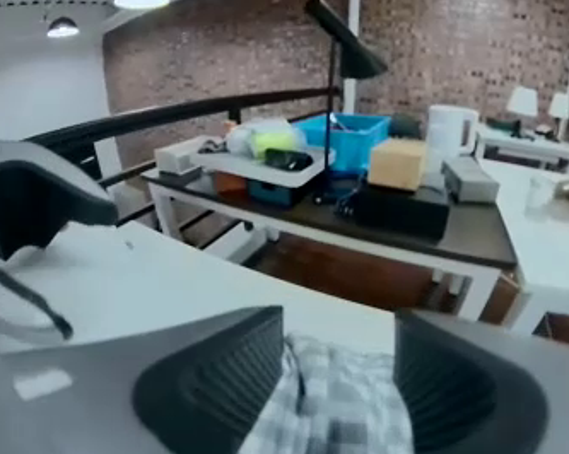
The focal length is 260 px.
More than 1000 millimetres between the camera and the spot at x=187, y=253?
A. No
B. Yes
A. No

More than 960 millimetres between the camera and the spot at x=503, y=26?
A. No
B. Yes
B. Yes

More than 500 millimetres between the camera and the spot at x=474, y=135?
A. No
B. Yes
B. Yes

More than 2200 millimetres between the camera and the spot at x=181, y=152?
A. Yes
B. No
B. No

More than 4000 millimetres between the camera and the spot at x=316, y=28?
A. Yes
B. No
B. No

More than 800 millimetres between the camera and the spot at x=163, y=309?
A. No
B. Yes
A. No

